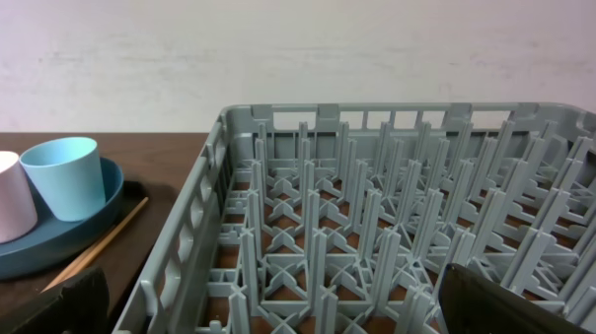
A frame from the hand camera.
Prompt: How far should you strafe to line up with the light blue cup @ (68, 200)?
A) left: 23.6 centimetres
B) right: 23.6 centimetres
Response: A

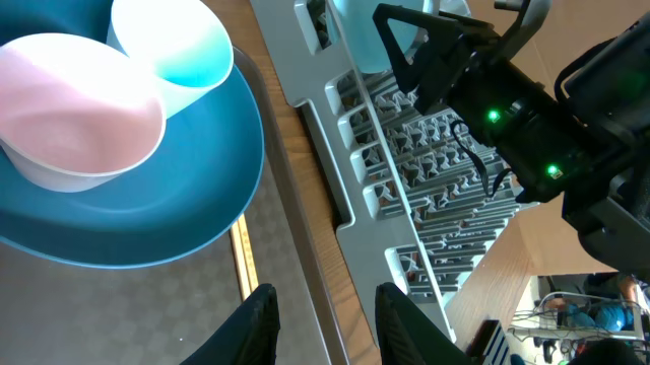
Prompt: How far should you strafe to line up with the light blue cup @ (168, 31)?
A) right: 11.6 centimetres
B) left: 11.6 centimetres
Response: B

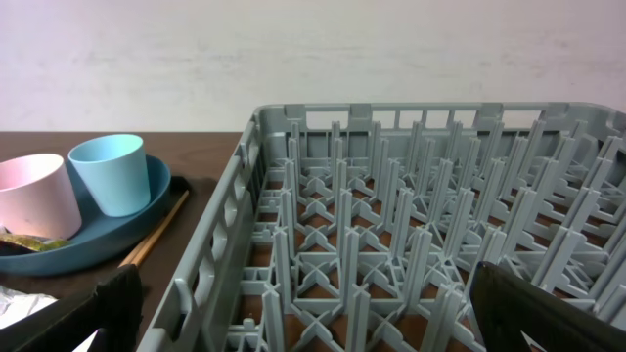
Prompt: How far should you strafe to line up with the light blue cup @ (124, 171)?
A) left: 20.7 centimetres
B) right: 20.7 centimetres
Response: A

